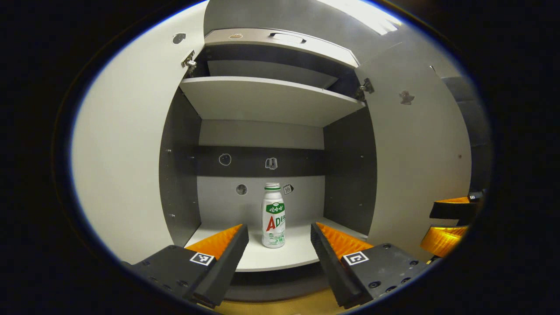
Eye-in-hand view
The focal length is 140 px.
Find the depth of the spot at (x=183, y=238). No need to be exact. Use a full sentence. The z-distance from the camera to the spot at (x=183, y=238) is 24 centimetres.
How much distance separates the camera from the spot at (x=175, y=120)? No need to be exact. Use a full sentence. The picture puts the spot at (x=175, y=120) at a depth of 25 centimetres.
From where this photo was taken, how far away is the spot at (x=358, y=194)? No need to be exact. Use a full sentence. The spot at (x=358, y=194) sits 37 centimetres from the camera.
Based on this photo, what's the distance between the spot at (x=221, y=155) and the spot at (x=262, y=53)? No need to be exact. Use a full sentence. The distance from the spot at (x=221, y=155) to the spot at (x=262, y=53) is 41 centimetres.
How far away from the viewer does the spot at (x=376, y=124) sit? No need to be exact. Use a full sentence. The picture puts the spot at (x=376, y=124) at a depth of 29 centimetres.
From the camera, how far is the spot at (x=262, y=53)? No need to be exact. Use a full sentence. The depth of the spot at (x=262, y=53) is 30 centimetres.
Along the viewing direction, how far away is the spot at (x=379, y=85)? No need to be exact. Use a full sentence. The distance between the camera and the spot at (x=379, y=85) comes out to 25 centimetres.
